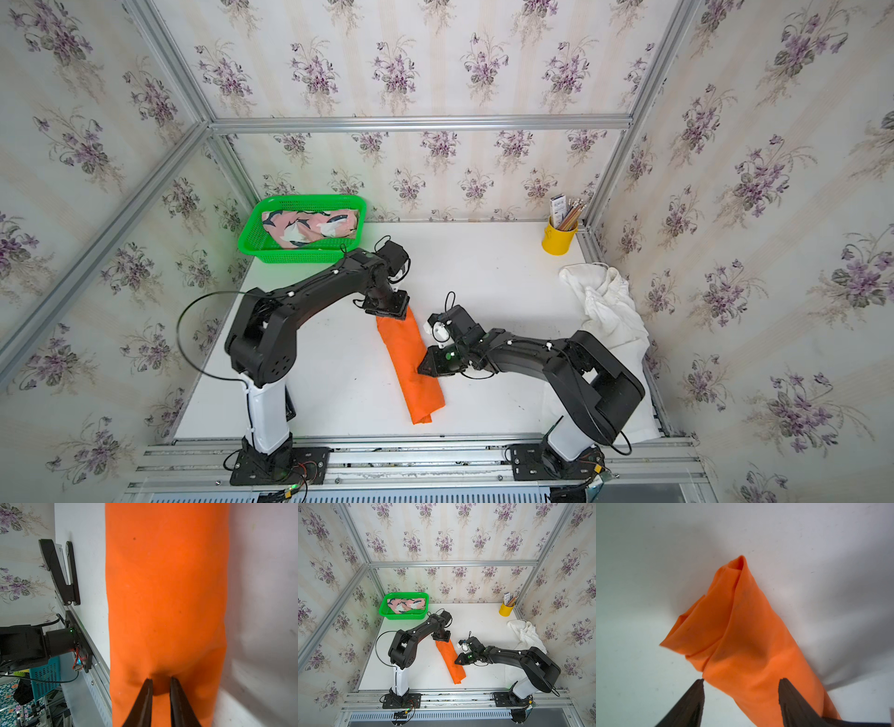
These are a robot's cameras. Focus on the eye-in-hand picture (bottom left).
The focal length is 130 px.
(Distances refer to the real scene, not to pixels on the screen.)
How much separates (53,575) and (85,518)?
0.487 ft

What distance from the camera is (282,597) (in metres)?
0.064

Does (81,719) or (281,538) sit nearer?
(281,538)

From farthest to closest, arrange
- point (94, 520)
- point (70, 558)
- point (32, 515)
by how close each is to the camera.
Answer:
point (32, 515) → point (70, 558) → point (94, 520)

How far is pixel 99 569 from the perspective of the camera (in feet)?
0.732

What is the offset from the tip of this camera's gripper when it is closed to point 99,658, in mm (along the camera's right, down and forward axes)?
(-113, 36, 183)

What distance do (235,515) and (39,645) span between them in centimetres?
40.4

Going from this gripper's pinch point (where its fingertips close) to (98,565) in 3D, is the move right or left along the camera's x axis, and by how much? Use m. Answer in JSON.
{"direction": "left", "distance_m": 0.094}

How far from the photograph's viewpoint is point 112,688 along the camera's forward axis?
0.113 m

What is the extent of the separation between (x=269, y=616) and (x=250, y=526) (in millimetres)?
51

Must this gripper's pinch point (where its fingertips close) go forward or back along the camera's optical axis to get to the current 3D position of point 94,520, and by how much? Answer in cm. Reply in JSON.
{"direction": "forward", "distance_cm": 11.8}

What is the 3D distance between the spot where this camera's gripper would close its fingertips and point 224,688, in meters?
0.052

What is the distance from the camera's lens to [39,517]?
1.476 ft

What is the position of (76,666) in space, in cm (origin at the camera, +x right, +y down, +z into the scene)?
(-18.8, 12.6, 34.3)

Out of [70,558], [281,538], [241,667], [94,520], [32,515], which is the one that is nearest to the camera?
[281,538]

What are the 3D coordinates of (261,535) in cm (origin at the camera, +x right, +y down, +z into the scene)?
(6.5, -4.2, 6.6)

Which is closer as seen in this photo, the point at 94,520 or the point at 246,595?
the point at 246,595

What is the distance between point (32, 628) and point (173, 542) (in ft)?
1.256

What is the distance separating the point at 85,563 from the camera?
264 mm

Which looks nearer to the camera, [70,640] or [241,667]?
[241,667]

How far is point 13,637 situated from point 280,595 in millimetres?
422

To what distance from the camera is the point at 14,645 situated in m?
0.281

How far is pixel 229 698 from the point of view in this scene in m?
0.093

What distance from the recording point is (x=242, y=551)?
2.89 inches

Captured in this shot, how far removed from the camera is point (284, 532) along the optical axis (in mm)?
60

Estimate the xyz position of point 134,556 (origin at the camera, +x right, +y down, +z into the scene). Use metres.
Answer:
(-0.009, -0.035, 0.082)

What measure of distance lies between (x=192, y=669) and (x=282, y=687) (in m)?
0.053
